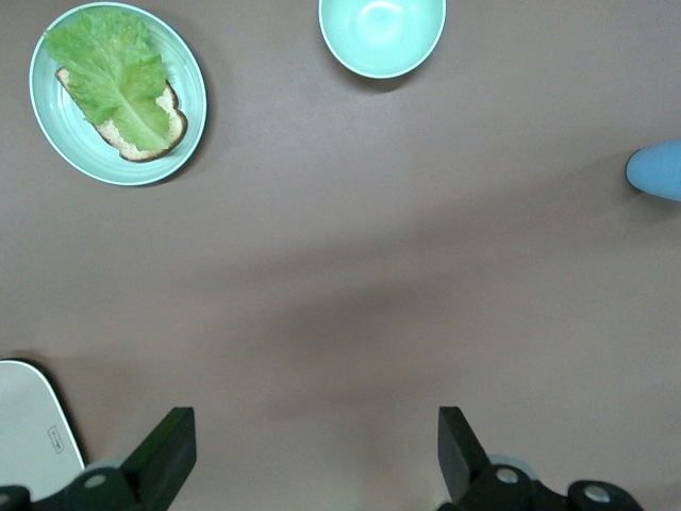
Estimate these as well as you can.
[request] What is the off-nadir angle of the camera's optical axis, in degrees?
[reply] 12 deg
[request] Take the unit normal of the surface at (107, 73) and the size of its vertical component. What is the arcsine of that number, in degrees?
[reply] 87 deg
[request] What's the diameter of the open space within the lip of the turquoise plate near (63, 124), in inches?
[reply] 7.5 inches
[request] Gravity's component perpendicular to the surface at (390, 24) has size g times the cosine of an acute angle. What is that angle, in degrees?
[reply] 5 deg
